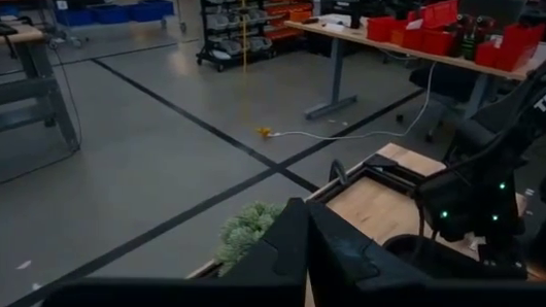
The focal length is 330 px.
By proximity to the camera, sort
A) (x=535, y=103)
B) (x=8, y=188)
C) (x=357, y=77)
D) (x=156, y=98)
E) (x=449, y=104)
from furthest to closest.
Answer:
(x=357, y=77) → (x=156, y=98) → (x=449, y=104) → (x=8, y=188) → (x=535, y=103)

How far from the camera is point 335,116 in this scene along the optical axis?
10.212ft

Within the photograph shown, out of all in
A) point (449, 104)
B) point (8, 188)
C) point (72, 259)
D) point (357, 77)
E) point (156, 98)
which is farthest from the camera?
point (357, 77)

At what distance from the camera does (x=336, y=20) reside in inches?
109.62

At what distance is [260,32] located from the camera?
15.657ft

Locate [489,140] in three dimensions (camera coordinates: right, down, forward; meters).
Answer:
(0.276, -0.016, 0.416)

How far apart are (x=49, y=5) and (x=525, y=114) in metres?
5.747

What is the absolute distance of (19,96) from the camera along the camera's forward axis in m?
2.093

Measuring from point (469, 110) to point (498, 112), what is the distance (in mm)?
2097

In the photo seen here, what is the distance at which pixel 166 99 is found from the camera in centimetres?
342.9

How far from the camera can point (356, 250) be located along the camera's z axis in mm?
70

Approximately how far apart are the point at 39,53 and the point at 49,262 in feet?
4.312

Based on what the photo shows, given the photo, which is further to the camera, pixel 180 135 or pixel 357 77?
pixel 357 77

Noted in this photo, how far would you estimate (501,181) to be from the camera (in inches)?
17.03

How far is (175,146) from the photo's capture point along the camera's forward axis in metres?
2.621

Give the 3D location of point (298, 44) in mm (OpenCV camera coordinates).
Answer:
(393, -1683, 5196)

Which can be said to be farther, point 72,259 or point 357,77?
point 357,77

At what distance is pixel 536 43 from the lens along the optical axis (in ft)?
6.027

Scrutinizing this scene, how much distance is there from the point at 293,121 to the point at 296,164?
721 mm

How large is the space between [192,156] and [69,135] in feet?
3.029

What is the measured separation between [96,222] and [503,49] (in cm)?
241.5

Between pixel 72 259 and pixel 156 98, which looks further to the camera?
pixel 156 98

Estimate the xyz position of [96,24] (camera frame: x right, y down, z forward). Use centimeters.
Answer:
(-262.8, -192.3, 502.4)
